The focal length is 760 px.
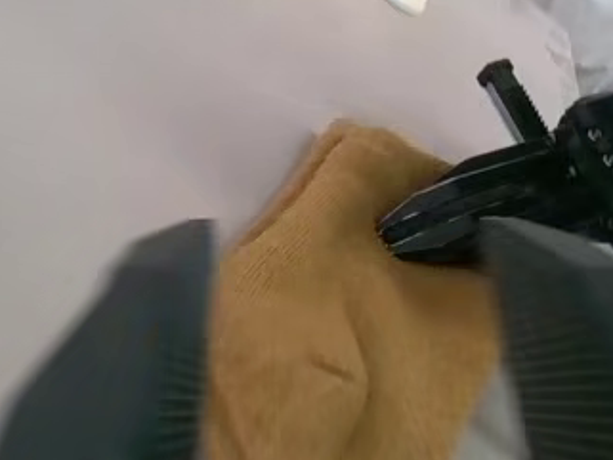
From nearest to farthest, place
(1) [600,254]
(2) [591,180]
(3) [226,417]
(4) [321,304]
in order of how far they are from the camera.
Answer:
(1) [600,254], (3) [226,417], (4) [321,304], (2) [591,180]

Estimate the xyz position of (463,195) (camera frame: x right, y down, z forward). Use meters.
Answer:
(0.049, -0.011, 0.239)

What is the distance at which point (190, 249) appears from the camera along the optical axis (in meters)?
0.097

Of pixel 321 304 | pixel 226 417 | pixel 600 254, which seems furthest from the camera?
pixel 321 304

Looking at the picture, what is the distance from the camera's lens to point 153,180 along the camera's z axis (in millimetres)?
209

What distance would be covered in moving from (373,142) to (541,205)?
57mm

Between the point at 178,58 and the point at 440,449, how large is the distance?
15.2cm

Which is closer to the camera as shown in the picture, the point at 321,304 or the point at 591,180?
the point at 321,304

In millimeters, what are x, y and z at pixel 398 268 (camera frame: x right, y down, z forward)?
(28, 12, 233)

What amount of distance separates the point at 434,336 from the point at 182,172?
8.7 centimetres

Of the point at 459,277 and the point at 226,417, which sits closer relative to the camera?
the point at 226,417

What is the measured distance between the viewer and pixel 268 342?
0.579ft

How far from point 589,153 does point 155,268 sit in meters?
0.187

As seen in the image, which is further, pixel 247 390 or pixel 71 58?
pixel 71 58

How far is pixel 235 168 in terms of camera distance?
0.235 meters

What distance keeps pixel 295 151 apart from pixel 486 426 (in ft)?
0.353

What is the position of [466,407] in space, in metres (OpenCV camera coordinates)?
(0.043, 0.047, 0.206)

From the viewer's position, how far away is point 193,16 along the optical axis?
281 mm

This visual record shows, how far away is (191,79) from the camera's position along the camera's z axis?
9.95 inches

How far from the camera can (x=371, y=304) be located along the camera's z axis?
211mm

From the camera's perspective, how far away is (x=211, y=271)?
97 mm

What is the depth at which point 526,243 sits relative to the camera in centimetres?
9.9
